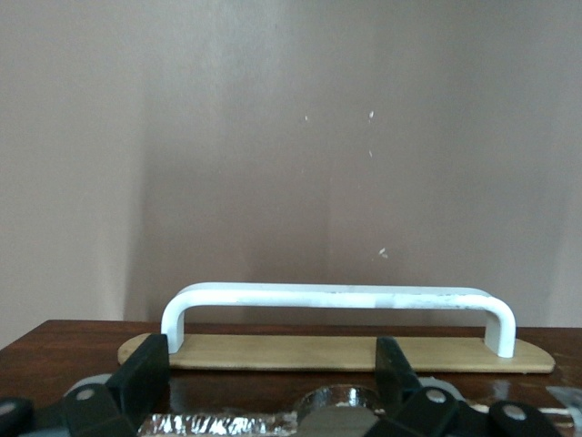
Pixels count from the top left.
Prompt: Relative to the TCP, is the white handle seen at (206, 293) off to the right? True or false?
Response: false

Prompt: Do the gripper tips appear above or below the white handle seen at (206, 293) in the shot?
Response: below

